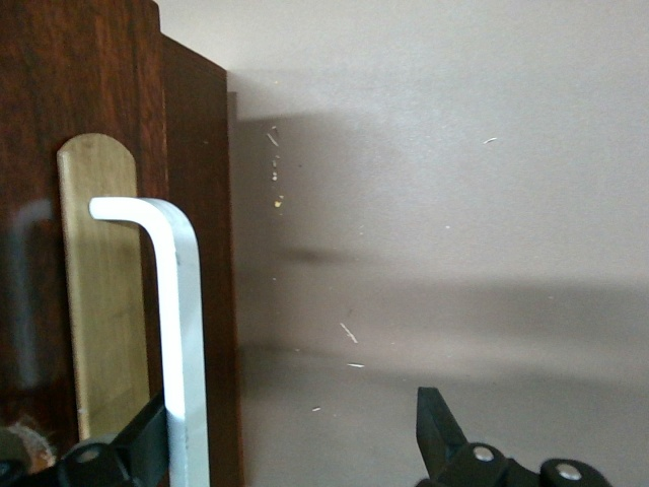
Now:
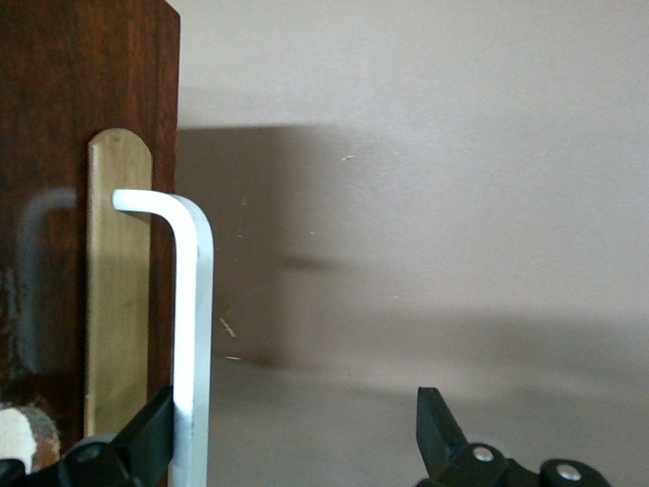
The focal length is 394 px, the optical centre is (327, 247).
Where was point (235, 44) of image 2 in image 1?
[350, 14]
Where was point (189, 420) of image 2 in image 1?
moved
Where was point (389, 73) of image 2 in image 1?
[545, 34]
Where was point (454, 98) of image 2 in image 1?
[634, 58]
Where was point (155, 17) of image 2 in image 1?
moved
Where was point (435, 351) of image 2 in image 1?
[603, 358]
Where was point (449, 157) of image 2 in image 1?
[624, 132]
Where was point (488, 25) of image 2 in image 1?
out of view
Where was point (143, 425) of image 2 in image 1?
on the gripper
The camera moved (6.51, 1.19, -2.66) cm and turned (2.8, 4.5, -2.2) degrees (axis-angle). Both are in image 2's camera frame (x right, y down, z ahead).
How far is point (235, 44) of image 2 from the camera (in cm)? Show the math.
Same point in image 1: (350, 14)
Lens distortion: small
Without the rotation = (350, 14) rotated by (-2.8, -4.5, 2.2) degrees = (327, 40)
Disparity in x = 327 - 235 = 92 px
Pixels from centre = 327 - 327 = 0 px
Depth = (focal length × move right - pixels from centre × move ahead) / disparity = (394 × 6.51 - 0 × (-2.66)) / 92 = (2564.94 - 0) / 92 = 2564.94 / 92 = 27.9 cm
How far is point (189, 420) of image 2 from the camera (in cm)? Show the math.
Same point in image 1: it moved, so can't triangulate
Estimated depth ≈ 13.3 cm
